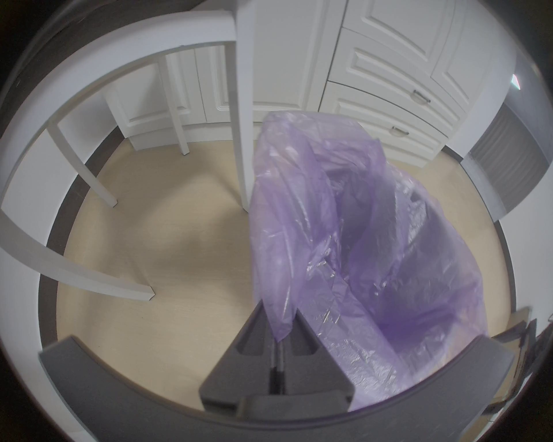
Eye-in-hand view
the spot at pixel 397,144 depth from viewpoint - 0.54 m
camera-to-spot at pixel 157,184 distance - 0.41 m
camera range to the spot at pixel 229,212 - 0.39 m
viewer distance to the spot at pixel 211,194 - 0.41 m
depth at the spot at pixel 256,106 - 0.43 m
